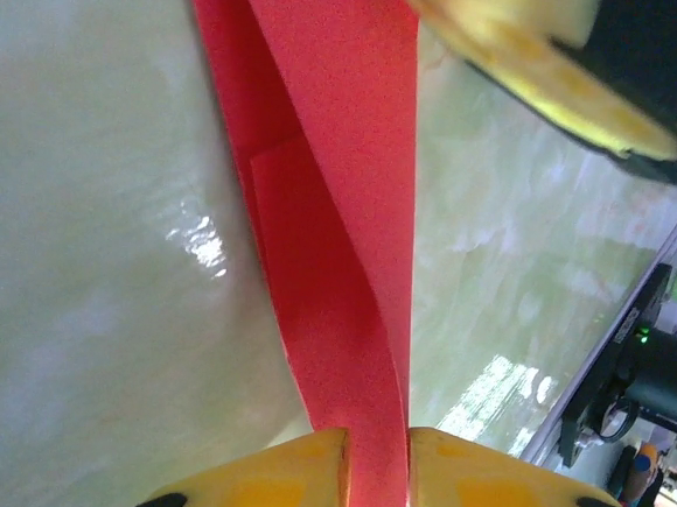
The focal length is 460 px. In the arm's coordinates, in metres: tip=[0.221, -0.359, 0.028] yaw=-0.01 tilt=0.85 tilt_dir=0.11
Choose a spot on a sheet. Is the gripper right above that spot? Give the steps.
Sheet: at (350, 173)
Going straight down, the gripper lands at: (362, 410)
Gap right in the picture ≈ 0.002 m
Gap up in the picture ≈ 0.049 m
Picture right, in the arm's axes = (cos(yaw), sin(yaw)) = (cos(-0.01), sin(-0.01)) = (1.000, -0.010)
Picture up, in the arm's axes = (-sin(yaw), cos(yaw)) = (0.010, 1.000)
Move = gap right × picture right + gap up × picture up = 0.002 × (1.000, -0.010) + 0.049 × (0.010, 1.000) = (0.002, 0.049) m
Target = tip + move = (0.221, -0.359) + (0.002, 0.049) = (0.223, -0.310) m
Distance to move = √(0.002² + 0.049²) = 0.049 m
Lined up (within 0.02 m)? 0.049 ≥ 0.02, so no
